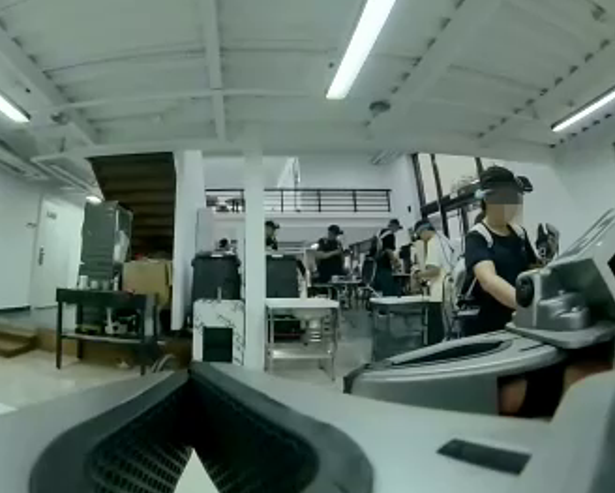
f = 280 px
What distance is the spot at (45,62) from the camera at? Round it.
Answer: 141 centimeters
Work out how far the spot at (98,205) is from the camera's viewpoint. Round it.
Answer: 288 centimeters
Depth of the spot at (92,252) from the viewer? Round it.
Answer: 279 centimeters
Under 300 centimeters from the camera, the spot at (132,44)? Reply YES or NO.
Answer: YES
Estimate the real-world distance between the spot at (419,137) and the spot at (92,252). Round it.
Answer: 456 centimeters
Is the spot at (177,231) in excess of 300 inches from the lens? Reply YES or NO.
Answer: NO
